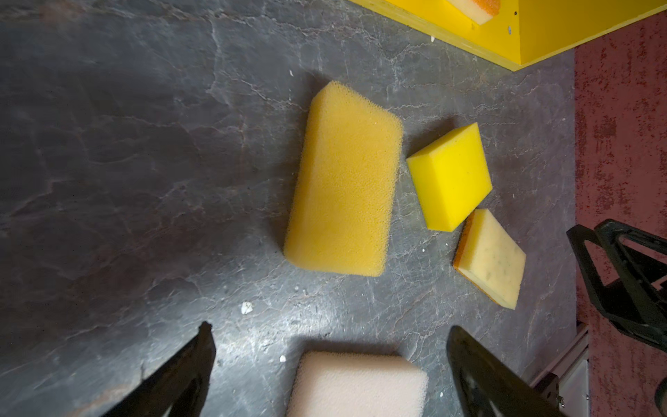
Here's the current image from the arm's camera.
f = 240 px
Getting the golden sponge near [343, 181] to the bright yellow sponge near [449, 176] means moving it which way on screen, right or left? right
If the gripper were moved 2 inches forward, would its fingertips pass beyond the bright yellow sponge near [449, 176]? no
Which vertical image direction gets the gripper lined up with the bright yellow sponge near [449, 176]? up
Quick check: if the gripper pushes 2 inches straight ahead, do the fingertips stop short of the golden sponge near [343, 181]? yes
